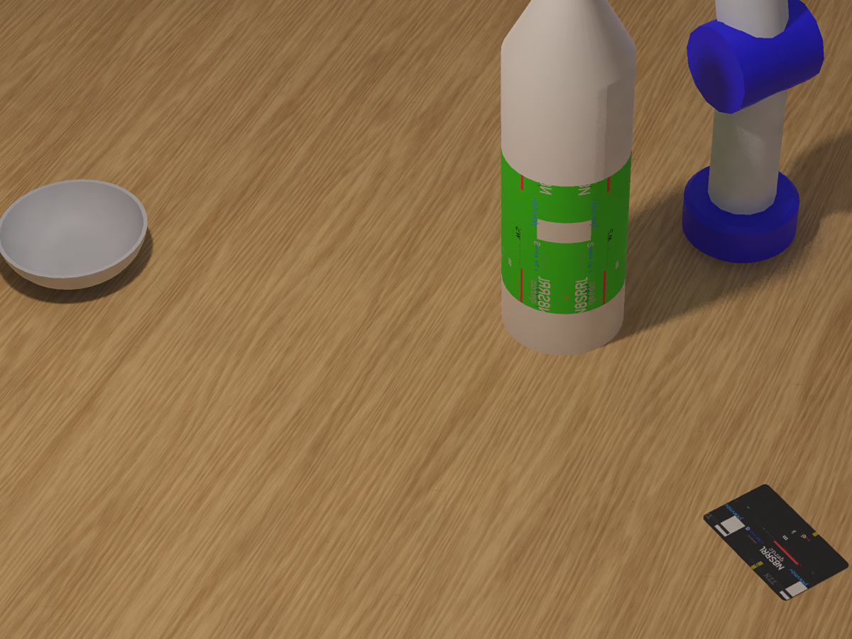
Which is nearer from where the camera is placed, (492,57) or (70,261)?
(70,261)

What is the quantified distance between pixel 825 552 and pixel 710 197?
1.049ft

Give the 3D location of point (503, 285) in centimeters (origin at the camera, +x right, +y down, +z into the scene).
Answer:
(5.4, -2.4, 157.8)

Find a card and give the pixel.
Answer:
(775,542)

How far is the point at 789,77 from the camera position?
5.067 feet

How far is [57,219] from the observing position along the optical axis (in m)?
1.681

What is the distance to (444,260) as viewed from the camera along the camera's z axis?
1.654m

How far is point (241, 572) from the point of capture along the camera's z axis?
1437 millimetres

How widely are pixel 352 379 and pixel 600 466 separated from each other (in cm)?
19.0

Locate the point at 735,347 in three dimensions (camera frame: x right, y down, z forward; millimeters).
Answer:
(219, 20, 1578)

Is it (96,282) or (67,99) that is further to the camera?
(67,99)

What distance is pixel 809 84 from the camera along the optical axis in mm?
1798

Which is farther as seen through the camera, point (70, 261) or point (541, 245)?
point (70, 261)

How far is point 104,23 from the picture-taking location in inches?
74.17

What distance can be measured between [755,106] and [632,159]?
0.188 metres

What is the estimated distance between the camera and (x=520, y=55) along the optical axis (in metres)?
1.427

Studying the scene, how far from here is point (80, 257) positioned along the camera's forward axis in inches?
65.36

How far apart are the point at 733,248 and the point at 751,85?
0.149 meters
